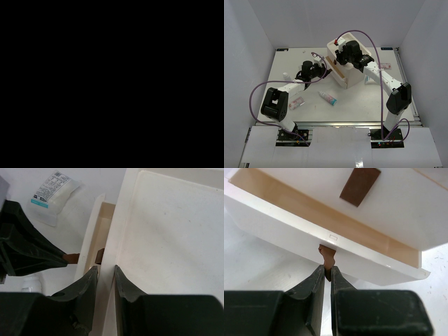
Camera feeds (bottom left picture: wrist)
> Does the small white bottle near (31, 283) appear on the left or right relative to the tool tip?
Left
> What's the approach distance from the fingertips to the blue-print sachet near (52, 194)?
27.8 cm
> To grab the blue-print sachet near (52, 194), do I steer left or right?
Left
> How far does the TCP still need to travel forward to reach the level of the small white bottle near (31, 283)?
7.0 cm
